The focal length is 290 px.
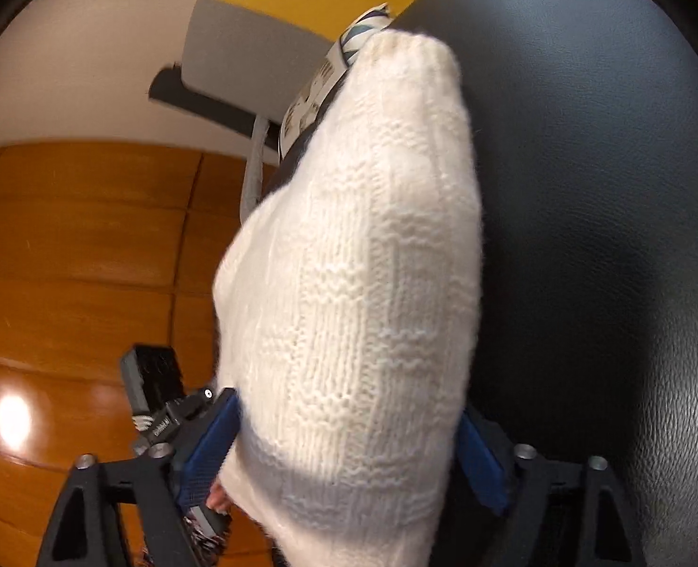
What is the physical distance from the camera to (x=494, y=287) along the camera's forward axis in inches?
4.67

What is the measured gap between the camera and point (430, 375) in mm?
85

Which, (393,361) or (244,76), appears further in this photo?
(244,76)

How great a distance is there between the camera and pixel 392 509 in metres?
0.076

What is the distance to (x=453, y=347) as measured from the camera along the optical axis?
9.1 centimetres

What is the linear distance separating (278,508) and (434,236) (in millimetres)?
117

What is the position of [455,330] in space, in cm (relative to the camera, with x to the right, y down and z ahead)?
(3.6, 1.5, 9.1)

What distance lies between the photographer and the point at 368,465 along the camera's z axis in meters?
0.077

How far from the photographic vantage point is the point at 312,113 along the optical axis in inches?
23.36

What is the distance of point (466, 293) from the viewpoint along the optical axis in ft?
0.308

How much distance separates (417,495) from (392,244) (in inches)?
3.39

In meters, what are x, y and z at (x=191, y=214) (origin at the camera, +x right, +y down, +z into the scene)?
(-0.743, -0.342, 1.208)

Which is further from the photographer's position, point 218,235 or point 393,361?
point 218,235

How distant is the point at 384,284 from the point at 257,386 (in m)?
0.061

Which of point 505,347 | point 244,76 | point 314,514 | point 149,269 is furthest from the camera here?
point 149,269

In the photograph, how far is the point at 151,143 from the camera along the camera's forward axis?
116.6 cm

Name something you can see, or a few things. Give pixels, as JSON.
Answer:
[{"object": "glossy wooden floor", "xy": [73, 263]}]

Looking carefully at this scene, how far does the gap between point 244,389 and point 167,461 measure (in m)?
0.048
